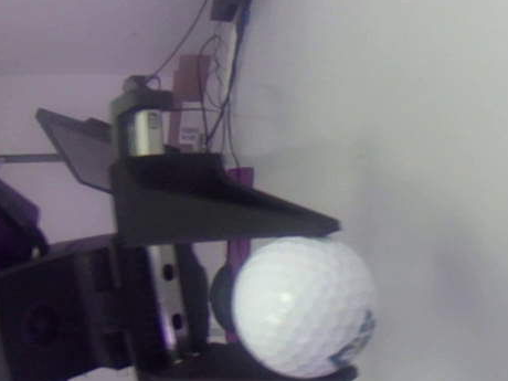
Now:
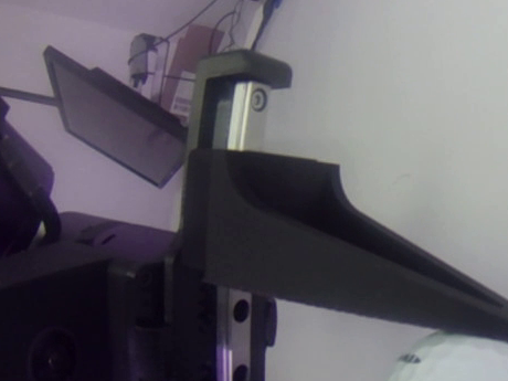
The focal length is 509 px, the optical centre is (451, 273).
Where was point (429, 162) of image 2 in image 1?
[377, 141]
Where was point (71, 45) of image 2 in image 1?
[62, 104]
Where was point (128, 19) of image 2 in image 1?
[115, 64]
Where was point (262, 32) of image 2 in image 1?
[238, 51]
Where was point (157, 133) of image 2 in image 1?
hidden
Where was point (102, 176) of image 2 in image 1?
hidden
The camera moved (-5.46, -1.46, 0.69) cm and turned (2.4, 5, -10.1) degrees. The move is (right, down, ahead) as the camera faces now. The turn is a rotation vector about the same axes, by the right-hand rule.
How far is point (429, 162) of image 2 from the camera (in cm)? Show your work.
Same point in image 1: (377, 141)
Lens distortion: small
Corrected for the turn = (377, 141) rotated by (-2.4, -5, 10.1) degrees = (355, 147)
Shift in x = 355 − 429 = -74 px
Pixels from centre = 355 − 451 = -96 px
Depth = (focal length × move right − pixels from centre × move ahead) / shift = (509 × (-5.46) − (-96) × 0.69) / (-74) = (-2779.14 − (-66.24)) / (-74) = -2712.9 / (-74) = 36.7 cm
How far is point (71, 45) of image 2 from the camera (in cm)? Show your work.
Same point in image 1: (62, 104)
Lens distortion: too large to triangulate
Estimated depth ≈ 188.6 cm
